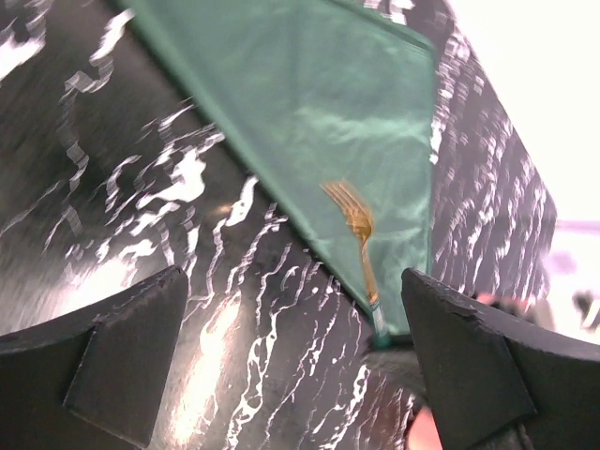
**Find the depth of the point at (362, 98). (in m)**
It's 0.402m away.

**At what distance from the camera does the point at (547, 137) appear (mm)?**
Its depth is about 694mm.

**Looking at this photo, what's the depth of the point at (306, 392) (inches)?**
15.1in from the camera.

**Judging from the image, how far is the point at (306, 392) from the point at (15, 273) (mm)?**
approx 283mm

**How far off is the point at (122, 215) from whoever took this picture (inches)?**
The point at (122, 215) sits about 10.1in away.

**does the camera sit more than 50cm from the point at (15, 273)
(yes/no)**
No.

